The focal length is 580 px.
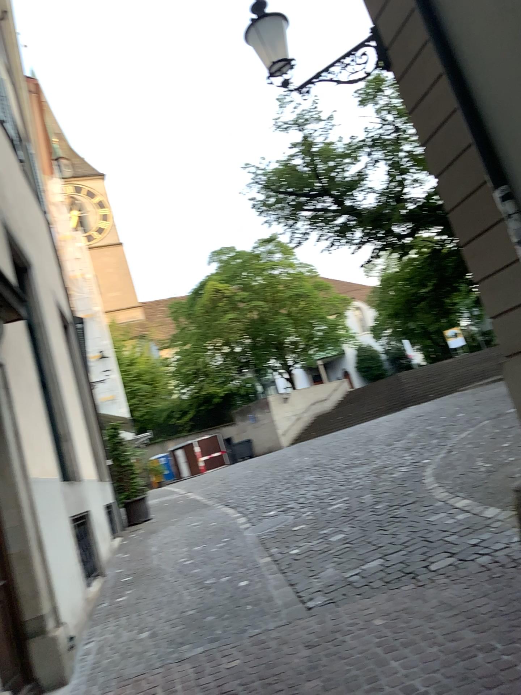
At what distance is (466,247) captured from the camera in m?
4.70

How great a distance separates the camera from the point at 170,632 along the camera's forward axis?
4.45m

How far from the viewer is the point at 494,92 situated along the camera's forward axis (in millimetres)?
3850

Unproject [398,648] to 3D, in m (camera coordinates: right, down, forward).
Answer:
(0.78, 1.71, 3.27)

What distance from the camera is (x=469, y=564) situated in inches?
167

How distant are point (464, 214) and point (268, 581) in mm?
3454

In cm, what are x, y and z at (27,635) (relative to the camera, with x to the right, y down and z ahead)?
(-170, 210, 420)

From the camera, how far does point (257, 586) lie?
4926 millimetres

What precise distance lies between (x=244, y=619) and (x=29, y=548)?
1715 mm

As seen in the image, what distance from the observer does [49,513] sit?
473 cm

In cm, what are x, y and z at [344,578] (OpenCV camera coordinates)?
(67, 188, 467)

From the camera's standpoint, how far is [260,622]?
4.26 metres

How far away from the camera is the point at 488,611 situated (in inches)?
135

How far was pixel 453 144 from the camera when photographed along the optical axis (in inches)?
177
